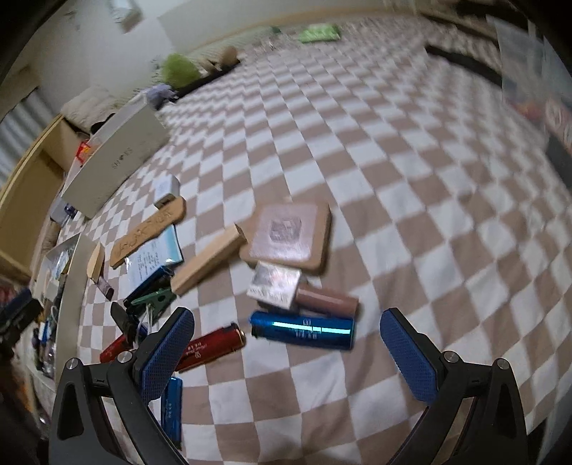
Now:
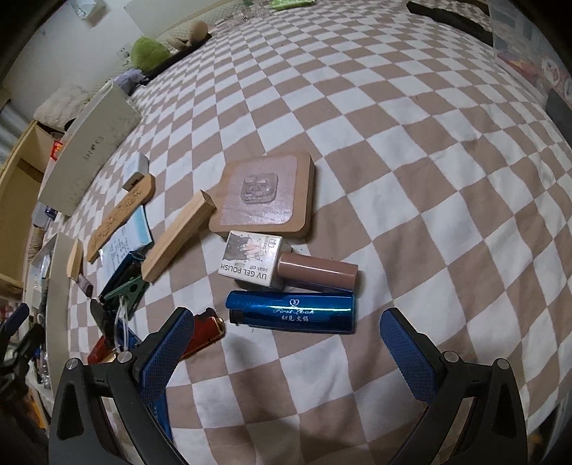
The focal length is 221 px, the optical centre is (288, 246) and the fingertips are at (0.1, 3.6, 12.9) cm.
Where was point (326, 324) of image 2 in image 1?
[330, 342]
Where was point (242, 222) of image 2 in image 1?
[269, 255]
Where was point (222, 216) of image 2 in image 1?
[251, 248]
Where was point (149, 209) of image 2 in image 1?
[180, 229]
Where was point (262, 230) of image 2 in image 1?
[285, 264]
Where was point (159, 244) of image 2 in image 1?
[191, 264]
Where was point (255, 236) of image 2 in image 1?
[280, 268]
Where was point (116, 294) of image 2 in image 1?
[143, 302]
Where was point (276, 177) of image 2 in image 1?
[300, 221]
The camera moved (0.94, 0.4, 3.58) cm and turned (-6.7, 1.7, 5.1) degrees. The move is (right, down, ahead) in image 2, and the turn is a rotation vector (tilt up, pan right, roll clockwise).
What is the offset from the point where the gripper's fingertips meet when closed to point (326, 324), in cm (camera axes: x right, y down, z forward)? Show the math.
In image 1: (330, 342)
Lens distortion: too large to triangulate
Depth ≈ 11.5 cm
Right of the camera ≈ 2.1 cm
Down from the camera ≈ 4.3 cm
Offset = (right, down, depth) - fingertips = (2.1, 4.3, 11.5) - (0.1, 3.6, 12.9) = (2.0, 0.7, -1.4) cm
Would the fingertips close on that exact spot? yes
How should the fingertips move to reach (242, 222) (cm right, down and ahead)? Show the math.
In image 1: (269, 255)
Lens distortion: small
Without the rotation = (269, 255) rotated by (6.7, -1.7, -5.1) degrees = (262, 231)
Disparity in x = 262 - 242 = 20 px
Pixels from centre = 262 - 288 = -26 px
Depth = (focal length · move right - pixels from centre · move ahead) / disparity = (221 · 0.94 - (-26) · 3.58) / 20 = (207.74 - (-93.08)) / 20 = 300.82 / 20 = 15.0 cm
Right of the camera = (x - centre x) · depth / focal length = (242 - 288) · 15.0 / 221 = -3.1 cm
Down from the camera = (y - centre y) · depth / focal length = (222 - 246) · 15.0 / 221 = -1.6 cm
Offset = (right, down, depth) - fingertips = (-3.1, -1.6, 15.0) - (0.1, 3.6, 12.9) = (-3.2, -5.2, 2.1) cm
Would the fingertips close on that exact spot? no
